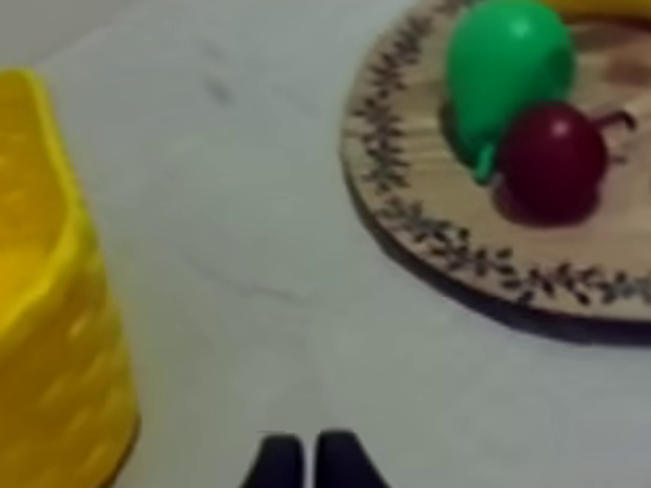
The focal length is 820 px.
**Question:** Camera-to-spot at (584, 257) range?
[A] 0.344 meters [B] 0.244 meters
**Answer:** [A]

**Question:** Are the camera and the spot at (223, 5) less than 0.45 meters apart?
[A] Yes [B] No
**Answer:** [B]

**Question:** Which is farther out, the spot at (107, 319) or the spot at (240, 247)?
[A] the spot at (240, 247) [B] the spot at (107, 319)
**Answer:** [A]

**Question:** What's the camera's distance to the spot at (418, 134)?
[A] 0.824 meters [B] 0.227 meters [C] 0.433 meters [D] 1.570 meters
**Answer:** [C]

**Question:** What depth would a depth sensor at the camera report for the spot at (28, 126)?
[A] 0.748 meters [B] 1.331 meters [C] 2.371 meters [D] 0.420 meters
**Answer:** [D]

**Question:** What's the range from the camera to the spot at (632, 429)?
[A] 0.291 meters [B] 0.053 meters [C] 0.093 meters [D] 0.165 meters
**Answer:** [A]

**Question:** How far from the spot at (28, 126) is the spot at (632, 429)?
[A] 0.333 meters [B] 0.678 meters [C] 0.475 meters
**Answer:** [A]

